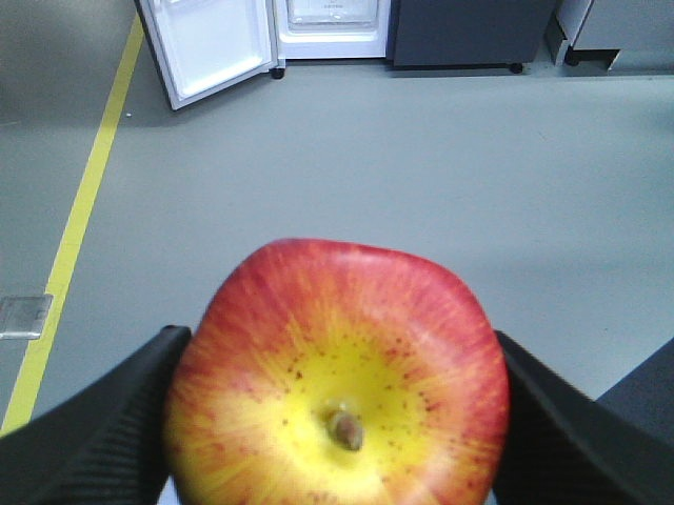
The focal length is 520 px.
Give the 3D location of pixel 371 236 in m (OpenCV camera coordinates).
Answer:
(0.095, -0.002, 1.384)

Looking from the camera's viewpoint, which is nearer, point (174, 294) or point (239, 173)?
point (174, 294)

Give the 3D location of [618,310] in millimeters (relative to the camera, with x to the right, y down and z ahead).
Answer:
(685, 179, 1263)

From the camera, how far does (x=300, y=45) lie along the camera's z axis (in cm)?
176.1

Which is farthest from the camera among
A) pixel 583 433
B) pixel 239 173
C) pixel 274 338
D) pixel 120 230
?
pixel 239 173

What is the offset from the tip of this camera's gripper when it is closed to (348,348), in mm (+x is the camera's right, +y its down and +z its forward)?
(2, -9, -22)

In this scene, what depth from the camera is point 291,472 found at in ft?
0.291

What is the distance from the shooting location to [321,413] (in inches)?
3.78

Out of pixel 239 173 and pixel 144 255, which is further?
pixel 239 173

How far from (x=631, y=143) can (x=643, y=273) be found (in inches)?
19.06

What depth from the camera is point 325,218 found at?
4.651 feet

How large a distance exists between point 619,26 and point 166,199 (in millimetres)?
1511

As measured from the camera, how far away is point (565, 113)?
66.10 inches

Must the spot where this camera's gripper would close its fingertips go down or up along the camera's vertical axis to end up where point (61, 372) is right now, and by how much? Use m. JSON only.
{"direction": "down", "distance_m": 0.273}

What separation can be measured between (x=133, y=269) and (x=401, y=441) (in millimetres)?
1333

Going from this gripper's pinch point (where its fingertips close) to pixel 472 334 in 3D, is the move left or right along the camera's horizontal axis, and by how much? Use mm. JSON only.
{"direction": "right", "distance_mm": 27}

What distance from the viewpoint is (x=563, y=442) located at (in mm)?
81

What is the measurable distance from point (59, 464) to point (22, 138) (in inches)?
71.60

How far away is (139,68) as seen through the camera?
180.1 cm

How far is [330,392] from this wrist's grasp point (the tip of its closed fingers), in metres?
0.023

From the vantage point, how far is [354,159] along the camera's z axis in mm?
1551

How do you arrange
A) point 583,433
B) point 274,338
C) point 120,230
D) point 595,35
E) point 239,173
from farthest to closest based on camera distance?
point 595,35, point 239,173, point 120,230, point 274,338, point 583,433

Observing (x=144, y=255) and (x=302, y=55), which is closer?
(x=144, y=255)

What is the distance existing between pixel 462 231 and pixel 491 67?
0.745 meters

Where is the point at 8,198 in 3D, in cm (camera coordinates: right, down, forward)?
(-91.0, -10.8, 145.7)

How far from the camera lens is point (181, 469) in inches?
4.83

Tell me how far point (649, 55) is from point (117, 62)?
1825mm
